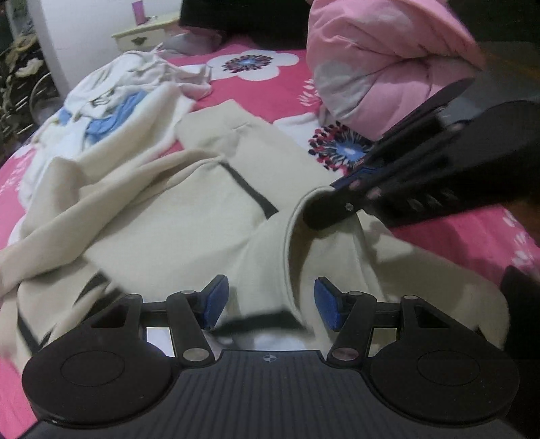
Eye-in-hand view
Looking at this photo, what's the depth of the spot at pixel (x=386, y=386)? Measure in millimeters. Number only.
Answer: 47
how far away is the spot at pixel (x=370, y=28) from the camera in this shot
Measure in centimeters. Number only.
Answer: 18.4
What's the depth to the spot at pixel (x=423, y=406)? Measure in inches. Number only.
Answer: 1.5
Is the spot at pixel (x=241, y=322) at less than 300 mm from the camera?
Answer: yep
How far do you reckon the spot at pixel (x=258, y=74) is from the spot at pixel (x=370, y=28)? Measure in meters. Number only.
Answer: 0.335
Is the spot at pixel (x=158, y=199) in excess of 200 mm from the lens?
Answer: yep
